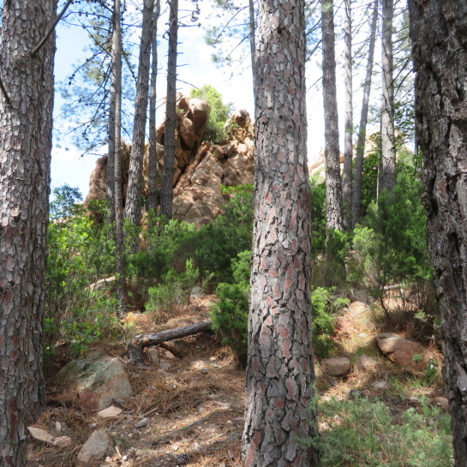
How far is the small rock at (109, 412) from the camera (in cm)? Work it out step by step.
Endpoints: (99, 417), (120, 408)
Real size ≈ 23.5 cm
Size in pixels = √((120 - 99)² + (417 - 408)²) = 23 px
Focal length ≈ 370 px
Distance from the camera = focal length · real size / size in pixels = 370 · 23.5 / 23 = 378.0 cm
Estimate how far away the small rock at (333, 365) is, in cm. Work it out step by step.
Endpoints: (320, 366), (350, 365)
Real size ≈ 33.4 cm
Size in pixels = √((350 - 320)² + (366 - 365)²) = 30 px
Distance from the camera = focal length · real size / size in pixels = 370 · 33.4 / 30 = 411.9 cm
